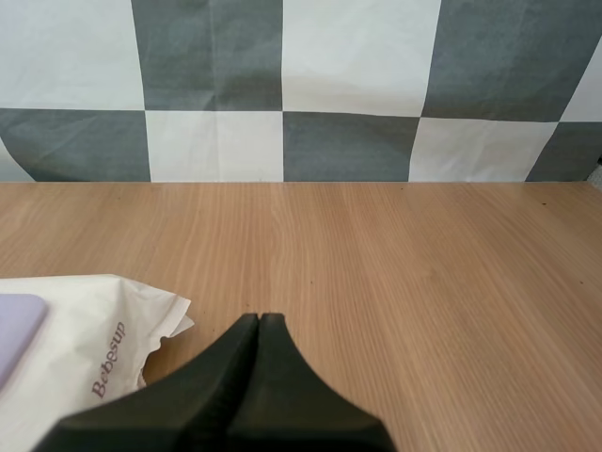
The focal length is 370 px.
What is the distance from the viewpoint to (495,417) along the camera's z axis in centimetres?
21.4

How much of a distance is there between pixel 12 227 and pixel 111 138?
13.5 cm

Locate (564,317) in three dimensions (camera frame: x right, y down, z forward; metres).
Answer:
(0.204, 0.069, 0.282)

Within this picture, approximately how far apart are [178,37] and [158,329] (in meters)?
0.314

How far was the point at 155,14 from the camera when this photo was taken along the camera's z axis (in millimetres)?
371

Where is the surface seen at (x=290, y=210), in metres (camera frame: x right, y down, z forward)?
(-0.014, -0.021, 0.391)

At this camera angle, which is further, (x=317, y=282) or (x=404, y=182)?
(x=404, y=182)

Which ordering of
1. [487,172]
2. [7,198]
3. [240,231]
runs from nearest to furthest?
[240,231] → [7,198] → [487,172]

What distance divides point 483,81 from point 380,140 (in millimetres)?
123

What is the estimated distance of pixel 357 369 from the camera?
0.236 m

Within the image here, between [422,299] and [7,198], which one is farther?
[7,198]

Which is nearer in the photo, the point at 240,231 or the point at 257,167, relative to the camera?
the point at 240,231

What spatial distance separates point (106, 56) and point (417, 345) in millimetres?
413

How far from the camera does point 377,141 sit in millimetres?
429

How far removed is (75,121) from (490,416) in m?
0.472

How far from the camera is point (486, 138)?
42.6cm

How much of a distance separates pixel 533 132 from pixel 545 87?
0.168 ft

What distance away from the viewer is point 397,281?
0.308 metres

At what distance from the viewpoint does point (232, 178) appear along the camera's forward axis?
1.442ft

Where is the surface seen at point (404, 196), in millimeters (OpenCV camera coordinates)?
(119, -39, 427)

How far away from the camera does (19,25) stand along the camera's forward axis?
0.364 meters

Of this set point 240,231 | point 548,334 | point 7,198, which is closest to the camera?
point 548,334

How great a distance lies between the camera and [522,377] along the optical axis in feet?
0.777
